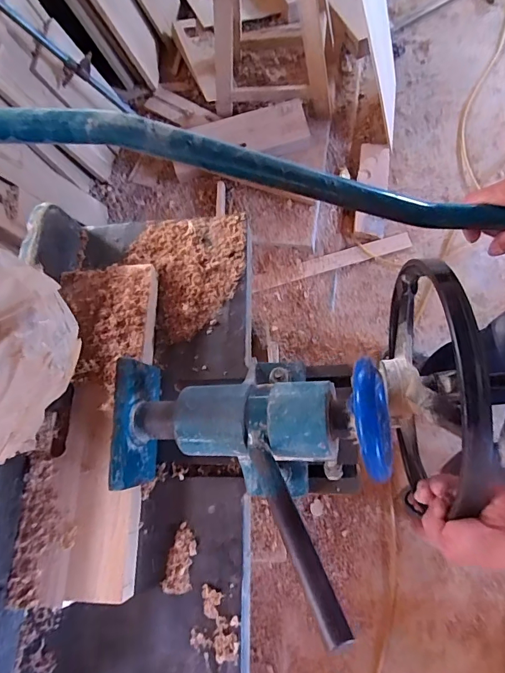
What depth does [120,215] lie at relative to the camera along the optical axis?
1575 millimetres

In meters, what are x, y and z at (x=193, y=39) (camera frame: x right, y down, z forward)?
(-0.248, -1.245, 1.698)

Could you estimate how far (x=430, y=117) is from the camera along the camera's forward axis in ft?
5.301

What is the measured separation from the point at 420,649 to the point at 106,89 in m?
2.026

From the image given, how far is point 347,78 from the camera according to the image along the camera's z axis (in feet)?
5.530

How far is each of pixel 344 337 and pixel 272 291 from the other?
30.0 cm

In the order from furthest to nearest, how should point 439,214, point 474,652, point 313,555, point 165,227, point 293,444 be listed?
point 474,652 → point 165,227 → point 439,214 → point 293,444 → point 313,555

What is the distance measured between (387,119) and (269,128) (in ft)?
1.581

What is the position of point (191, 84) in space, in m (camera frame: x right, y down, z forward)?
(-0.259, -1.065, 1.708)

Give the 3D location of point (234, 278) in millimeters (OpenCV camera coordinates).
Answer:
(-22, -70, 489)

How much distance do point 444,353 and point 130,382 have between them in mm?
1083

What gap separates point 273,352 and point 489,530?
0.986 m

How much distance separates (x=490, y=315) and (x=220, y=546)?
1.257 metres

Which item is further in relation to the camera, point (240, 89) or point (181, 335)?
point (240, 89)

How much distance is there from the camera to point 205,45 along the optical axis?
1.698 metres

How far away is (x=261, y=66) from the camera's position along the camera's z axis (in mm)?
1683

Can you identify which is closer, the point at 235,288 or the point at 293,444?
the point at 293,444

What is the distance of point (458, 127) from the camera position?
1589mm

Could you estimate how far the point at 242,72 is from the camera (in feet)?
5.542

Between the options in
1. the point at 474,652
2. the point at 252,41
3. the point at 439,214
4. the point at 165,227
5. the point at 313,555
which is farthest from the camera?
the point at 252,41

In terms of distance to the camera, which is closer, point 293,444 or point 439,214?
point 293,444

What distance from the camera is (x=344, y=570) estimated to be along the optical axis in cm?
114.4

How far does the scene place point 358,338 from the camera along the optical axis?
1360 millimetres
